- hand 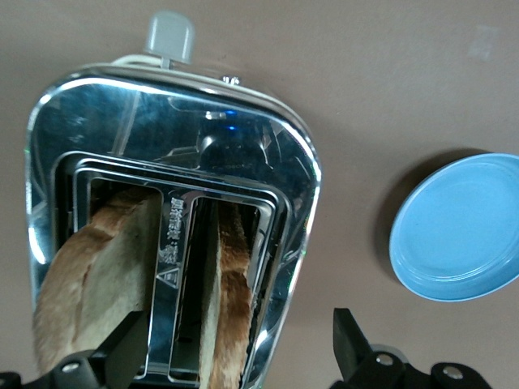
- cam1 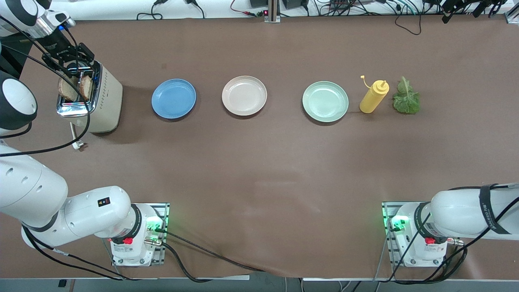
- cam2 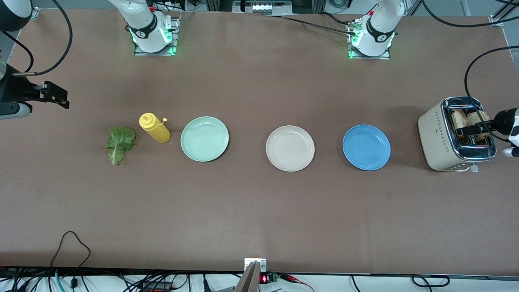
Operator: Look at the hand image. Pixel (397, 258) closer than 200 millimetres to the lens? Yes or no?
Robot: no
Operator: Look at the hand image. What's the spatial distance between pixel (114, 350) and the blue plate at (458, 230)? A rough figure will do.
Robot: About 404 millimetres.
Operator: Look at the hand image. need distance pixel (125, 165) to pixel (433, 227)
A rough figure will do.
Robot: Around 363 millimetres, point to point.
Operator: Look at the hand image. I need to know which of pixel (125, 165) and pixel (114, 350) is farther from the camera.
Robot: It would be pixel (125, 165).
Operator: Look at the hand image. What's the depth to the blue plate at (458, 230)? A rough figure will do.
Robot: It's 387 millimetres away.
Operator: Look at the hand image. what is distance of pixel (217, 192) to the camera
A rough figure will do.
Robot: About 161 millimetres from the camera.
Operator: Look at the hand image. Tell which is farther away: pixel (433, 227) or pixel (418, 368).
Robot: pixel (418, 368)
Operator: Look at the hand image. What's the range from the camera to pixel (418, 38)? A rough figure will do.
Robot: Maybe 307 millimetres.
